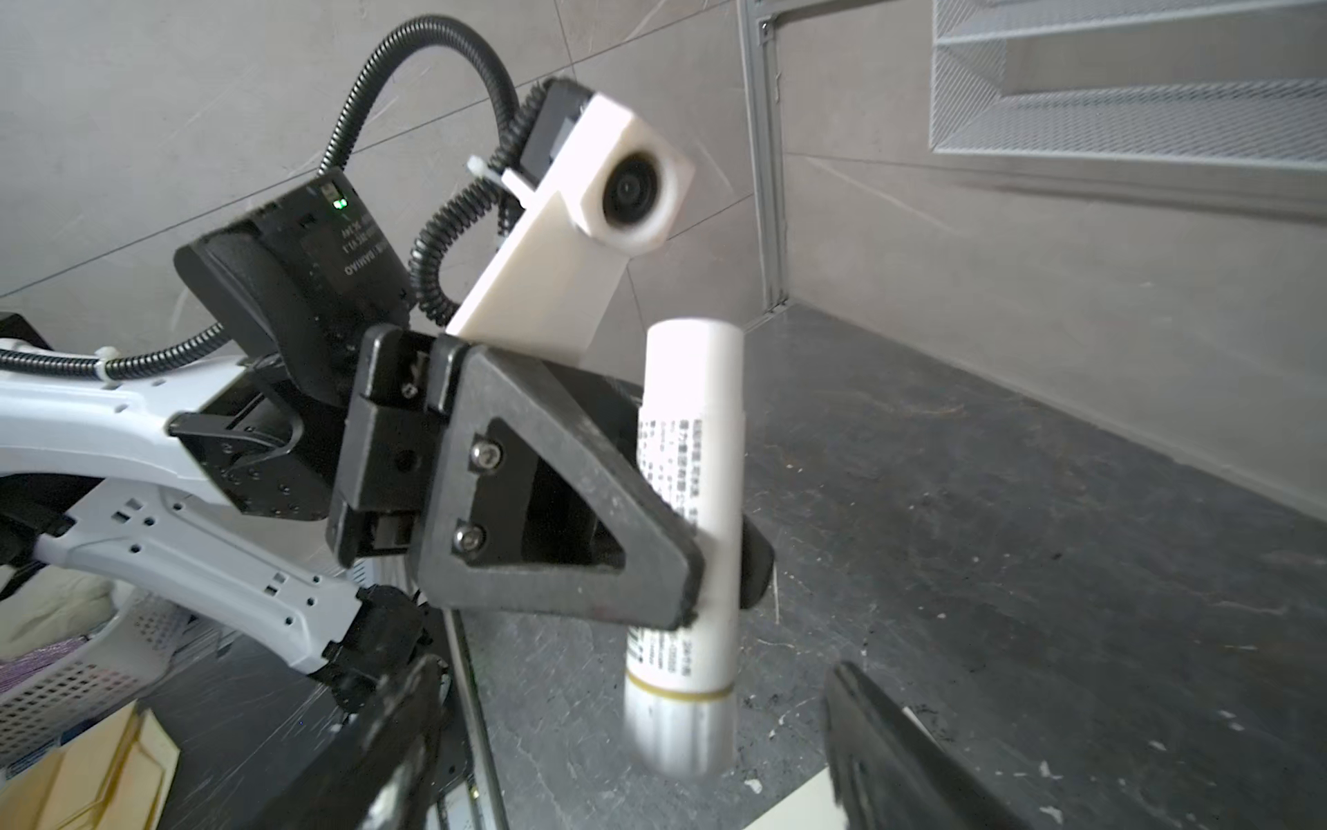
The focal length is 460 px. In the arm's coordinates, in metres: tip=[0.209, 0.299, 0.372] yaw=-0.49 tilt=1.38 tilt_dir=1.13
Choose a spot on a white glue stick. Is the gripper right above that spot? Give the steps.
White glue stick: at (679, 707)
Where the gripper would land: (633, 690)
Gap right in the picture ~ 0.009 m
Gap up in the picture ~ -0.003 m
Picture right, in the arm's axes = (cos(yaw), sin(yaw)) = (cos(-0.49), sin(-0.49)) = (0.882, -0.471)
Picture up, in the arm's axes = (-sin(yaw), cos(yaw)) = (0.471, 0.882)
Move = gap right * picture right + gap up * picture up = 0.009 * (0.882, -0.471) + (-0.003) * (0.471, 0.882) = (0.007, -0.007) m
Target = tip + move = (0.209, 0.299) + (0.007, -0.007) = (0.216, 0.292) m
Distance to move = sqrt(0.007**2 + (-0.007)**2) = 0.010 m
Lined up (within 0.02 m)? 0.010 < 0.02, so yes
